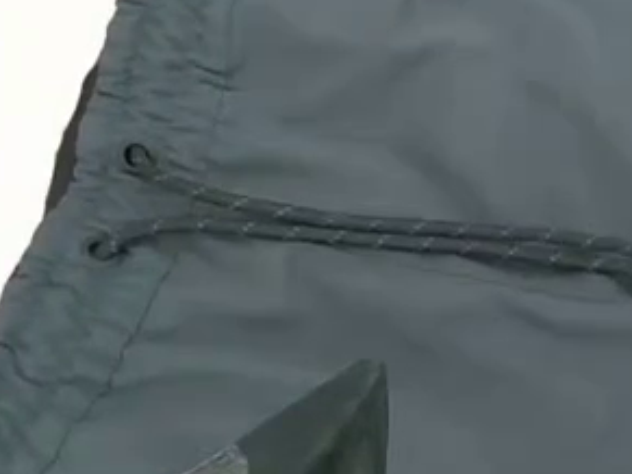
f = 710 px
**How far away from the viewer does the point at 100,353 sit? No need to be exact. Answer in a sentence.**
The depth is 10 inches.

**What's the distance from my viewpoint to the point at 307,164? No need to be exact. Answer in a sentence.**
I'd estimate 11 inches.

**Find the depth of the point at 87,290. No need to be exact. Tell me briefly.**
About 10 inches from the camera.

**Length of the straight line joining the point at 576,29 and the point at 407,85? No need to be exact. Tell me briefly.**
Somewhere around 3 inches.

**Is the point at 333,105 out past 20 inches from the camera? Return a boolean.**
False

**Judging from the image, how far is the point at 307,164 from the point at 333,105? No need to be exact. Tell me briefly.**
Roughly 1 inch in a straight line.

